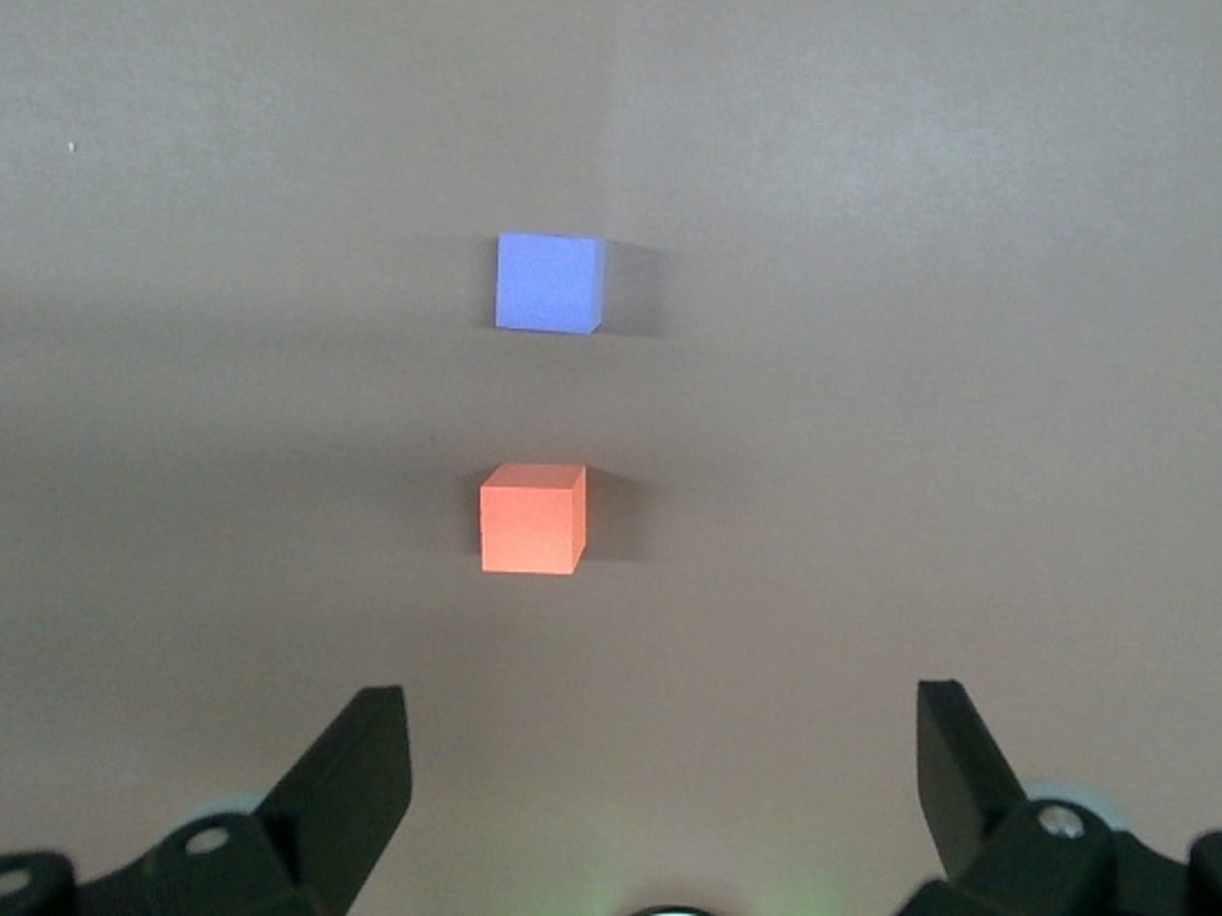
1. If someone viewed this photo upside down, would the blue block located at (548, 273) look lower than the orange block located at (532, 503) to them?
Yes
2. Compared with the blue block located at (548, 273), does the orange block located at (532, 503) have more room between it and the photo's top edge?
Yes
